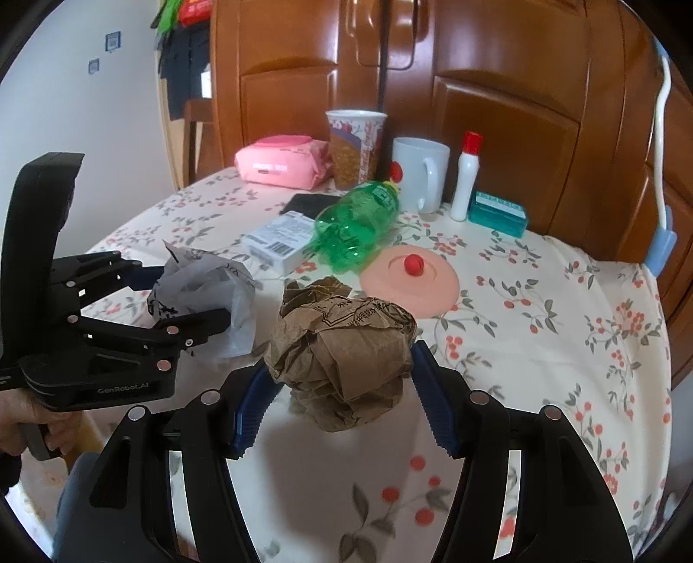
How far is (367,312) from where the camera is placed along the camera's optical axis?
4.15 inches

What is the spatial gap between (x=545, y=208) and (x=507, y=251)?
0.459 ft

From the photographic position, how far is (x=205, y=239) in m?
0.305

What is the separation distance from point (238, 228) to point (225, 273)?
0.633 feet

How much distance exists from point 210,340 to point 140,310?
0.129 m

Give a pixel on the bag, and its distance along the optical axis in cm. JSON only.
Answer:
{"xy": [208, 295], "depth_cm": 14.9}

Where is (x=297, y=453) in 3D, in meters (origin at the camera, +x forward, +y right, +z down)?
(0.133, -0.028, 0.101)

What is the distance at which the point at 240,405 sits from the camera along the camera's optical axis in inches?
2.80

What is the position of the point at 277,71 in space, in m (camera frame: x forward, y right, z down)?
(0.372, -0.125, -0.396)

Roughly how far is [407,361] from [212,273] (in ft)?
0.399

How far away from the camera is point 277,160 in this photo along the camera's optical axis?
1.276 feet

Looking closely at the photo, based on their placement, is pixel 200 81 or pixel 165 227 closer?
pixel 165 227

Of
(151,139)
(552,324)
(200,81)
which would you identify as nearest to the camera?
(552,324)

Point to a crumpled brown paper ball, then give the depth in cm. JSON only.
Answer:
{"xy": [342, 351], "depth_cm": 8.8}

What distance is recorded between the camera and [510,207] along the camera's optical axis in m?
0.333

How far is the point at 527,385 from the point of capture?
16.1 centimetres

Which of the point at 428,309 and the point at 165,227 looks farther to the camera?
the point at 165,227

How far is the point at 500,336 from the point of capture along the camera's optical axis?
19.9 centimetres

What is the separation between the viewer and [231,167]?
0.538m
